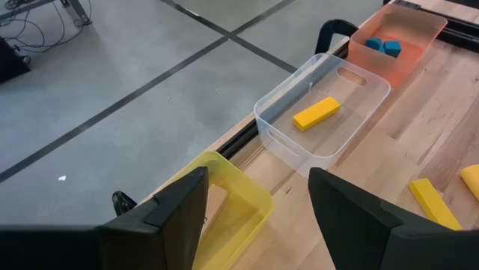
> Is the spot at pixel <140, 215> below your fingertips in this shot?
yes
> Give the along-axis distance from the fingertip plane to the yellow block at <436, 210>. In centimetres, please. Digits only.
17.8
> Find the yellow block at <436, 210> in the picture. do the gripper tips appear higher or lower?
higher
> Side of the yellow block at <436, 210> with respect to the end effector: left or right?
right
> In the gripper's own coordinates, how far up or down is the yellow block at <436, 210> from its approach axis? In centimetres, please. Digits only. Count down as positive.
15.0
